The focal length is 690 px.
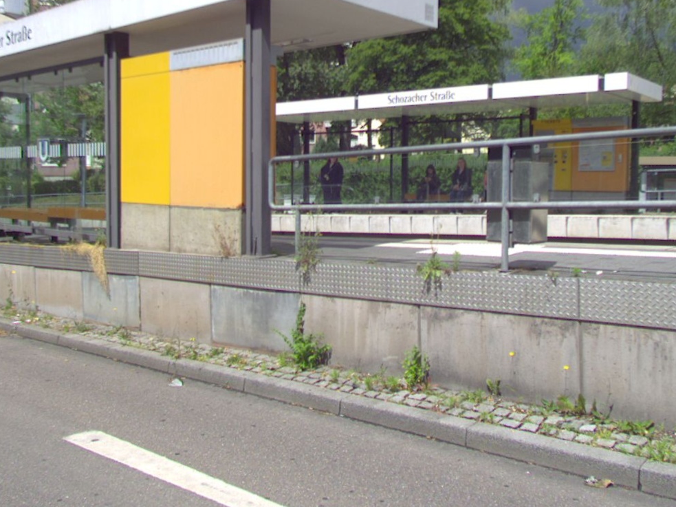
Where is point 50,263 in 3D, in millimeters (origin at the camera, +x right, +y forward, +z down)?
(-3632, 8584, 128)

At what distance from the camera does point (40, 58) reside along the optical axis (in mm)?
9196

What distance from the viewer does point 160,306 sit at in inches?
282

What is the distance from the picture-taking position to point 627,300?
13.6 feet

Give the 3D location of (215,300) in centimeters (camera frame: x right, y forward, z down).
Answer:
(-118, 659, 43)

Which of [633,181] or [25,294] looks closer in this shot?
[25,294]

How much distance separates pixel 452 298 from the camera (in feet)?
16.1

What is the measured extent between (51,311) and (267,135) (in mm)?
4292

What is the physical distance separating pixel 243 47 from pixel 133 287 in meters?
2.85

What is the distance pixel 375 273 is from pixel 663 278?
2.00 meters

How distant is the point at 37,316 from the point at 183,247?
286 cm

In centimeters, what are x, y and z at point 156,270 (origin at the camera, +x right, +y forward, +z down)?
(-191, 719, 16)

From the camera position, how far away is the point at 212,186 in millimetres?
6583

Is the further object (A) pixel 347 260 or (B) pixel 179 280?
(B) pixel 179 280

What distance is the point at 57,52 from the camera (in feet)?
29.1

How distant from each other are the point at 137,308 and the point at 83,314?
1.11 meters

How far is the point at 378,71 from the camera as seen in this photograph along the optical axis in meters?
34.5

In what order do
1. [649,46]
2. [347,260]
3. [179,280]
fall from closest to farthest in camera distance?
[347,260]
[179,280]
[649,46]

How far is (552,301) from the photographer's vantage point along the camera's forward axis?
4417 millimetres

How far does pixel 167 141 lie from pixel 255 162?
4.35ft

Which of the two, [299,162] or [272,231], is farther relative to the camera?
[272,231]

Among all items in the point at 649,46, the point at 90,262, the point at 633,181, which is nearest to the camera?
the point at 90,262

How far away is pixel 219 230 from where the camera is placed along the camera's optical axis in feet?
21.2
